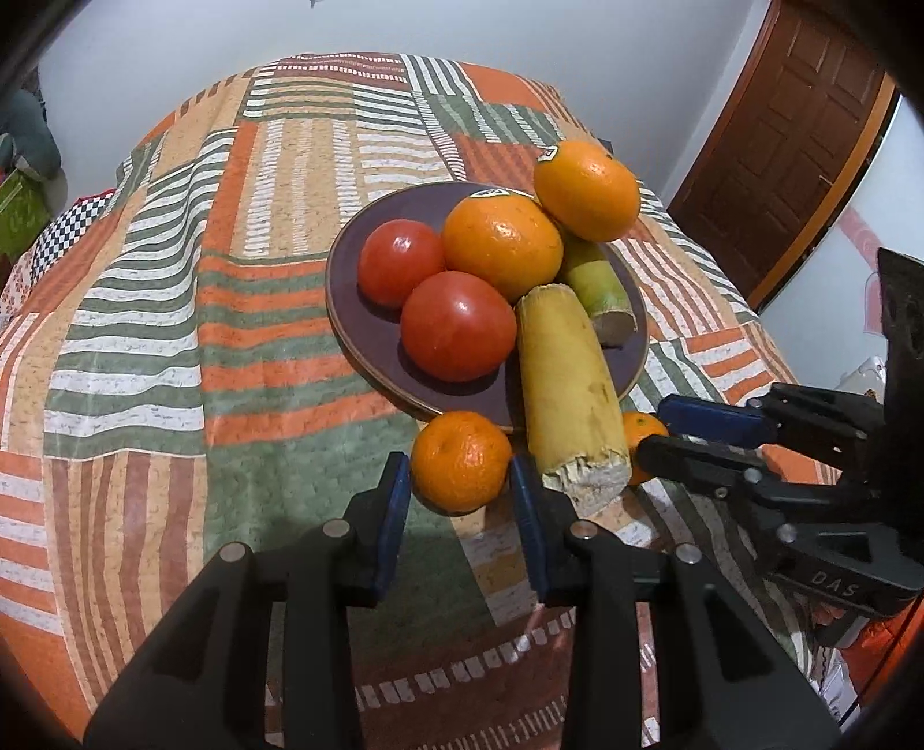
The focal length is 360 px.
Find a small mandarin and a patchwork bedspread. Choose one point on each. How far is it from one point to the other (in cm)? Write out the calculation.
Small mandarin: pixel (460, 469), depth ≈ 11.5 cm
Patchwork bedspread: pixel (172, 345), depth ≈ 14.9 cm
Gap in the image plane ≈ 16.8 cm
Depth gap = 14.9 - 11.5 = 3.4 cm
Total distance = √(gap in the image plane² + depth gap²) = √(16.8² + 3.4²) = 17.1 cm
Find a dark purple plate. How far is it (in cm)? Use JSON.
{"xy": [346, 288], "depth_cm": 17.4}
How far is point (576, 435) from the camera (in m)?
0.110
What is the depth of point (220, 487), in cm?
11.7
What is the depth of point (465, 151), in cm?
30.7
